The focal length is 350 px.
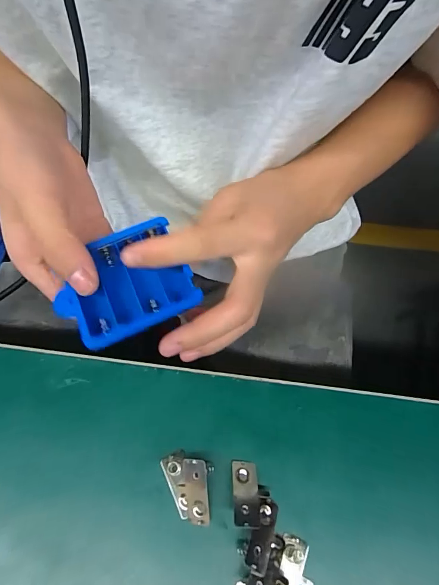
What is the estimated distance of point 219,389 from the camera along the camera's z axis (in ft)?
0.648

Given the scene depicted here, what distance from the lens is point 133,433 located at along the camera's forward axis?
0.617 feet

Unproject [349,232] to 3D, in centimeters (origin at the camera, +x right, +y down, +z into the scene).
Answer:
(13.9, -6.4, 36.7)

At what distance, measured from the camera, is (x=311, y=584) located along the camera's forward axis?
0.161 metres

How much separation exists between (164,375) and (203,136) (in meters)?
0.201

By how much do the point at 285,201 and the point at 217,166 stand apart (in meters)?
0.114

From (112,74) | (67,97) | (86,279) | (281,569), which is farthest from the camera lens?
(67,97)

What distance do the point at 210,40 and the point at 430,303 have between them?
3.231ft

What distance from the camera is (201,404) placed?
19.4 centimetres

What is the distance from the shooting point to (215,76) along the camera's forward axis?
0.751 feet

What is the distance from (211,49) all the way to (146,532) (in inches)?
10.58

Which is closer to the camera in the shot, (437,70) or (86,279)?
(86,279)

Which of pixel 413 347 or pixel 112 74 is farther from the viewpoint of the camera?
pixel 413 347

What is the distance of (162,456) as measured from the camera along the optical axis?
183 millimetres

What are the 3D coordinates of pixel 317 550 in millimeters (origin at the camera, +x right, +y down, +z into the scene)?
(47, 124, 168)

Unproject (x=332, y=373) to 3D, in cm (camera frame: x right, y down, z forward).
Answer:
(10.0, 7.2, 30.6)

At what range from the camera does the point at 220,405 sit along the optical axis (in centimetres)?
19.4

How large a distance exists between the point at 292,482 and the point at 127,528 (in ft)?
0.278

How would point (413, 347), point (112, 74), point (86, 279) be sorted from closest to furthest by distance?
point (86, 279) < point (112, 74) < point (413, 347)

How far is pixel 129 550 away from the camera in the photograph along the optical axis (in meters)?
0.166

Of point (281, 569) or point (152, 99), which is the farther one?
point (152, 99)

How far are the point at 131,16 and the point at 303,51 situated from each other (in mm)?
108

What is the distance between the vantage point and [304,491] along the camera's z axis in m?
0.180
